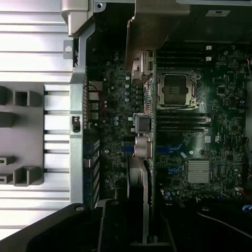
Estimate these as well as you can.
The depth of the CPU socket at (175,89) is 39.7 cm.
The distance between the lens and the spot at pixel (24,232) is 7.9 cm.
Relative to the camera, the spot at pixel (213,127) sits at a depth of 40.2 cm.
The distance of the spot at pixel (225,97) from the CPU socket at (175,89) is about 10.2 cm.
The real-world distance between the spot at pixel (80,118) and the spot at pixel (24,232) is approximately 18.1 cm.
